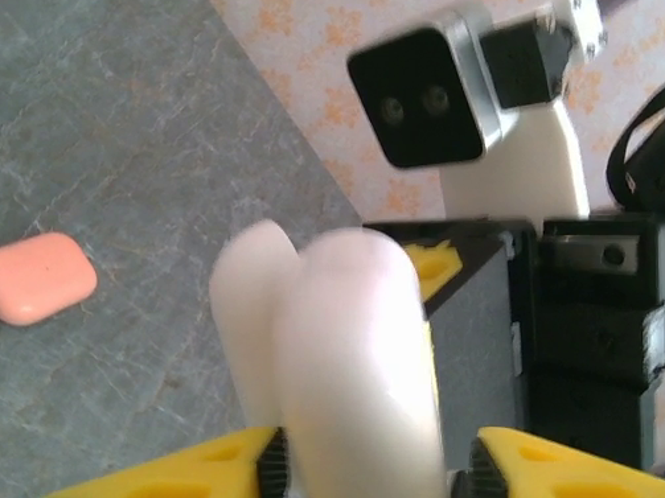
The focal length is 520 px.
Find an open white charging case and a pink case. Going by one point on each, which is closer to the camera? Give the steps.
Open white charging case: pixel (352, 377), depth: about 7.2 cm
Pink case: pixel (33, 279), depth: about 28.4 cm
Comparison: 7.2 < 28.4
Answer: open white charging case
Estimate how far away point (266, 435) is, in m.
0.085
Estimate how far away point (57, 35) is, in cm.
40.0
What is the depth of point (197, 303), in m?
0.391
